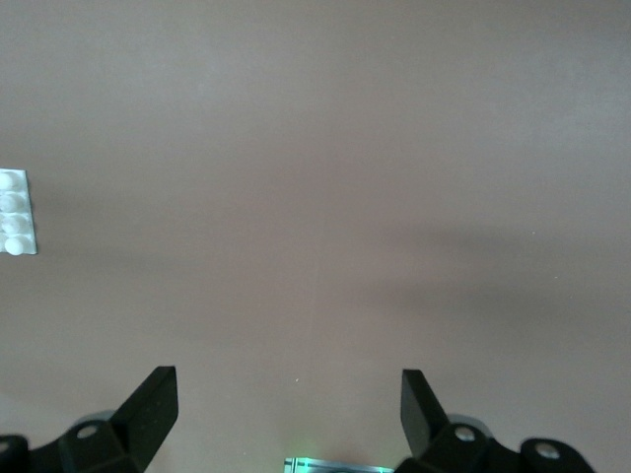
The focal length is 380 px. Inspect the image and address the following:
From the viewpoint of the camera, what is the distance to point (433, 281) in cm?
56.6

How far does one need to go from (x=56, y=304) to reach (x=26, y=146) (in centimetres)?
24.5

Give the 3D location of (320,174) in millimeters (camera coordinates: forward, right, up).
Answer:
(531, 4, 88)

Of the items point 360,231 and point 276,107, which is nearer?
point 276,107

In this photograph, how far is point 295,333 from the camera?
599 millimetres

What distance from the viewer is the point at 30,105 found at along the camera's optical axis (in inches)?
20.62

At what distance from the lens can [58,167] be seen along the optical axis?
54.5cm

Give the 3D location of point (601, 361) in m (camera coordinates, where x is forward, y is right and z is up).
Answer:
(0.587, 0.441, -0.191)

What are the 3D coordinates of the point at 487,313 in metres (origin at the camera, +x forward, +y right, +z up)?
(0.575, 0.257, -0.115)

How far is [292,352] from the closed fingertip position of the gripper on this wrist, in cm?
46.1

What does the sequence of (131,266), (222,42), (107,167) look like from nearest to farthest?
(222,42) → (107,167) → (131,266)

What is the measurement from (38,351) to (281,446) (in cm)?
43.8

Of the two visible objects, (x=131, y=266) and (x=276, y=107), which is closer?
(x=276, y=107)

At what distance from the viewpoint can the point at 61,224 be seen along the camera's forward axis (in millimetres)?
567

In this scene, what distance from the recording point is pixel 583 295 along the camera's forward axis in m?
0.561

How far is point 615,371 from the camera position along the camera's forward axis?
0.590 metres

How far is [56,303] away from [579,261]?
2.626ft

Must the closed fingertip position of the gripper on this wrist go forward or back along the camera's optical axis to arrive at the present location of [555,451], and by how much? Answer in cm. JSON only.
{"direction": "back", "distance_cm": 6.5}

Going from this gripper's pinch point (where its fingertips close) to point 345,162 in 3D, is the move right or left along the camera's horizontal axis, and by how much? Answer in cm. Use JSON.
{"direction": "right", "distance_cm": 4.9}

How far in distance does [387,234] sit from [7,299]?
0.609 meters

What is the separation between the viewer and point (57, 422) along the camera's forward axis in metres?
0.666

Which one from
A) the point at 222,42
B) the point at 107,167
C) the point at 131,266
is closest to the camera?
the point at 222,42

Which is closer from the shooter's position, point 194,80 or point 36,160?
point 194,80

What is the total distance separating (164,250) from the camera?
0.572 m

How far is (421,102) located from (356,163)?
0.115 m

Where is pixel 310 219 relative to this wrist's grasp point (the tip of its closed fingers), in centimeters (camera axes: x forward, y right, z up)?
(38.5, -0.1, 8.7)

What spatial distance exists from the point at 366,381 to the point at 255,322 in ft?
0.666
